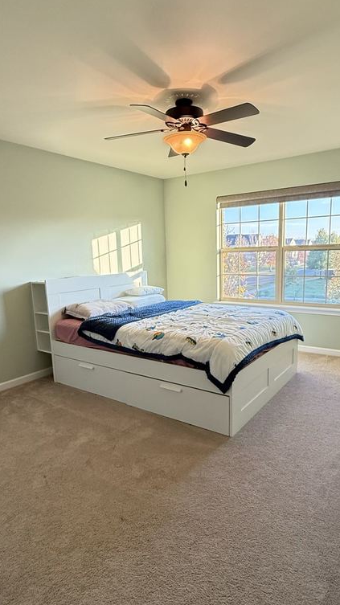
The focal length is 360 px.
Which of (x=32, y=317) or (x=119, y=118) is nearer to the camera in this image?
(x=119, y=118)

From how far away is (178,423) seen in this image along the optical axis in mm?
2877

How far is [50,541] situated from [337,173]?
4.56 metres

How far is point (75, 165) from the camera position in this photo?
4.41 metres

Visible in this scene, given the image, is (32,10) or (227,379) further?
(227,379)

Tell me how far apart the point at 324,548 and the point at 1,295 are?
349cm

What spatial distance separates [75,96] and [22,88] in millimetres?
362

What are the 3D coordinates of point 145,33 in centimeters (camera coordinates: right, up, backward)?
(-13, 142, -194)

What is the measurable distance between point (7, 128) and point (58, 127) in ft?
1.51

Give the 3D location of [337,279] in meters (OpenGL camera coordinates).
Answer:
(2.15, 0.29, -4.51)

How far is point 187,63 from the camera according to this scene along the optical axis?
2.21m

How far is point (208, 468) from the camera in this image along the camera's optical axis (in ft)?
7.51

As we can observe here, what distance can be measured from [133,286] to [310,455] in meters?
3.31

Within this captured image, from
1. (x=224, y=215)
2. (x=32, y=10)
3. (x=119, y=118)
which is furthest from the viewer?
(x=224, y=215)

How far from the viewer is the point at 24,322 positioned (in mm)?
3981

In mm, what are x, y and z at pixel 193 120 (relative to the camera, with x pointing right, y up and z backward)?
(171, 1315, -2613)

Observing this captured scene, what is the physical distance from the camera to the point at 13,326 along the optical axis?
387cm

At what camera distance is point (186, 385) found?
9.29ft

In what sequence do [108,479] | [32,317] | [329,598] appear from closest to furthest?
[329,598]
[108,479]
[32,317]

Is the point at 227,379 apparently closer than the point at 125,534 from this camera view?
No

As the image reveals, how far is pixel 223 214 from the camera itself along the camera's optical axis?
17.6ft

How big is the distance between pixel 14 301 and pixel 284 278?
3.45 metres

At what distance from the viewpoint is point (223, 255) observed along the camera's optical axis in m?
5.46
